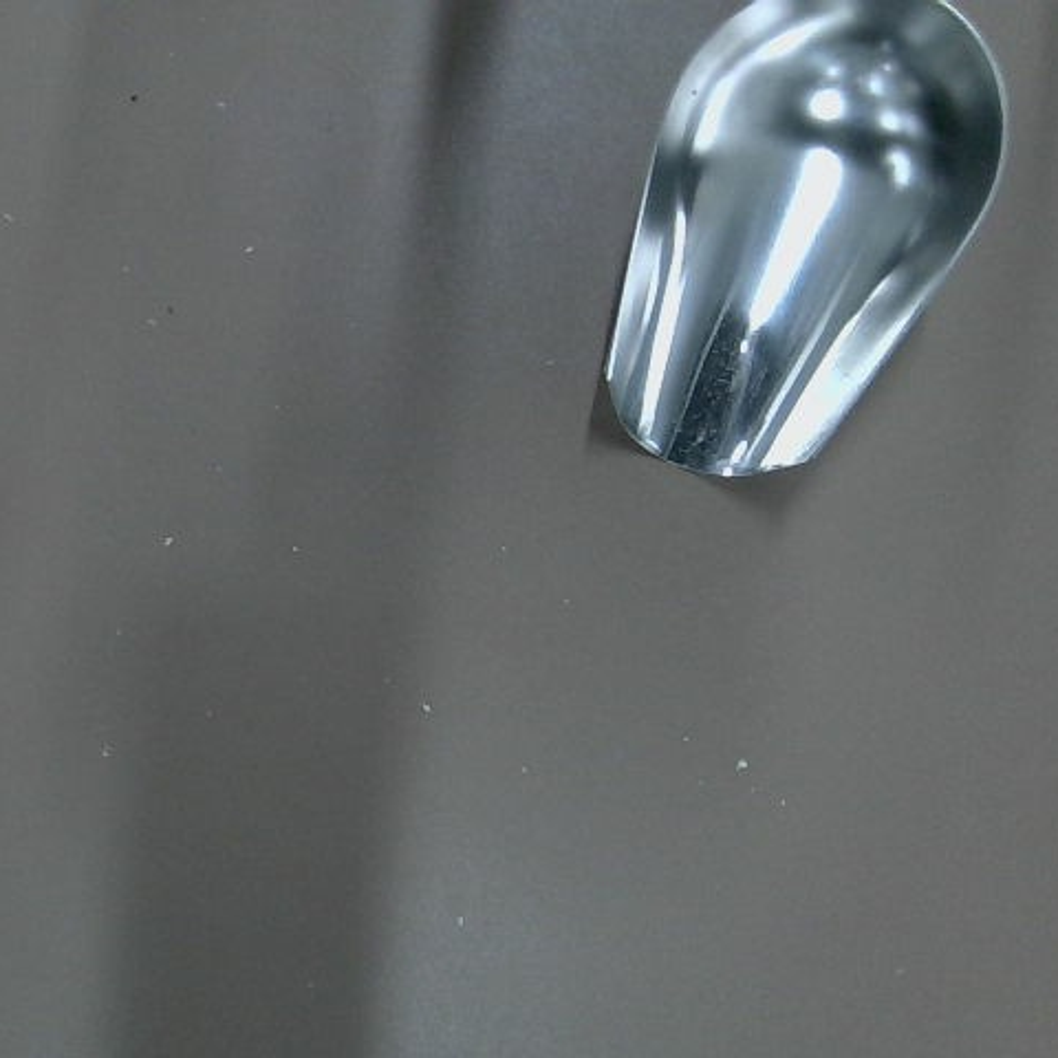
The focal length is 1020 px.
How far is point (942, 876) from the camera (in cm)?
32.6
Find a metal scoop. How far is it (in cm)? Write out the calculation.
Position in the image: (829, 153)
Edges: (647, 193), (948, 268)
Span in the image = √((948 − 647)² + (268 − 193)²) = 310 px
Real span ≈ 9.2 cm
Distance from the camera = focal length × real span ÷ span in the image = 1020 × 9.2 ÷ 310 = 30.3 cm
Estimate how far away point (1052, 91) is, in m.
0.34
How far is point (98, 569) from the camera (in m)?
0.35
